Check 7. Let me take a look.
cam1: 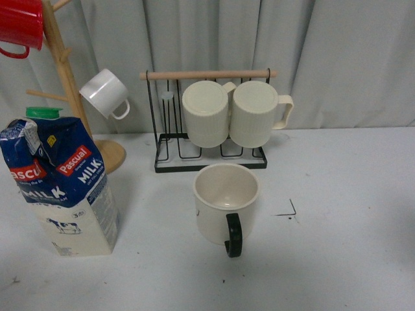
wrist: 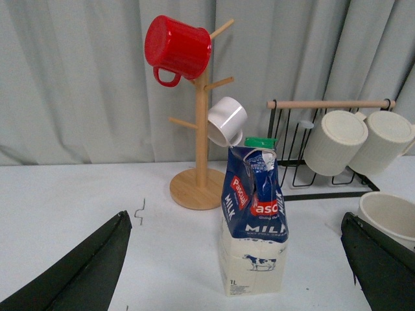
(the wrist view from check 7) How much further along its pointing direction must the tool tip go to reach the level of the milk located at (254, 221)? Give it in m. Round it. ~0.12 meters
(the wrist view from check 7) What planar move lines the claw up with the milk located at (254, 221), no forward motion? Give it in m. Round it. 0.04 meters to the right and 0.11 meters down
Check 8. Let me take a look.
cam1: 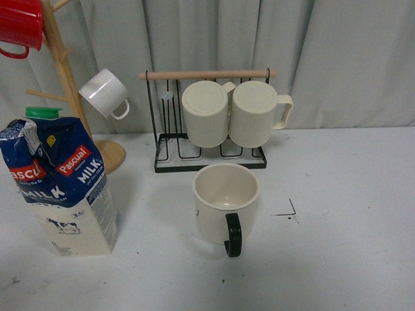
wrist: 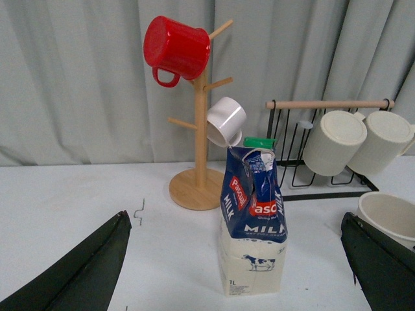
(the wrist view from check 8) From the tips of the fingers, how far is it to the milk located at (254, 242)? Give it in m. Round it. ~0.19 meters
